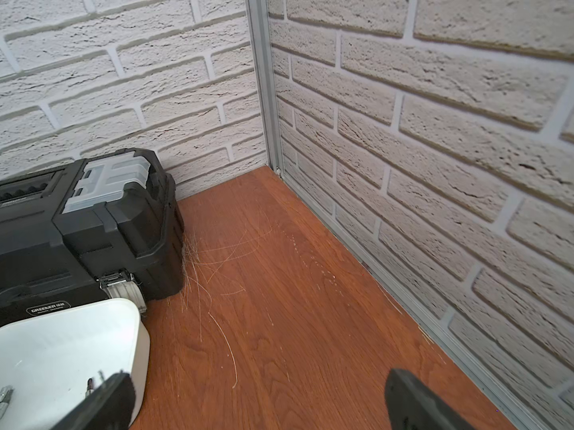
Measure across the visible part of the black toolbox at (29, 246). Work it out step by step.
Actual size ≈ 22.2 cm
Edge pixels: (11, 178), (47, 312)
Apparent size = √((47 − 11)² + (312 − 178)²) = 139 px
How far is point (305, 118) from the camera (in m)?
0.52
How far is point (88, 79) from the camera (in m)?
0.49
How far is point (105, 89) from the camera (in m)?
0.50
